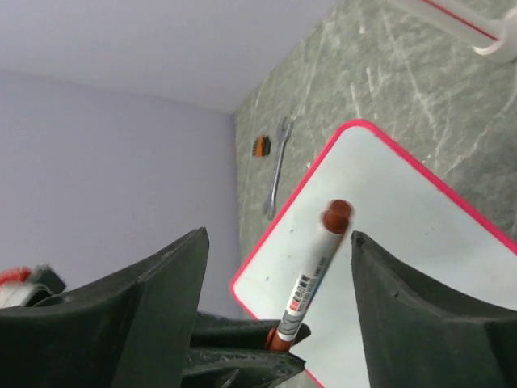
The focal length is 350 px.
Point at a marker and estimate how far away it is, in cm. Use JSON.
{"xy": [334, 224], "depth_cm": 12.1}
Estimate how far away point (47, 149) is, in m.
0.760
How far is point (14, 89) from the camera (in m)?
0.755
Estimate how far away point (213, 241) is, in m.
0.917
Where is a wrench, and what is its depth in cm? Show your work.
Position in the image: (283, 131)
Endpoints: (266, 217), (286, 117)
Size in the image = sqrt((286 - 266)^2 + (217 - 117)^2) = 102 px
Real size: about 22.6 cm
Depth = focal length * real size / size in the image = 350 * 22.6 / 102 = 77.5 cm
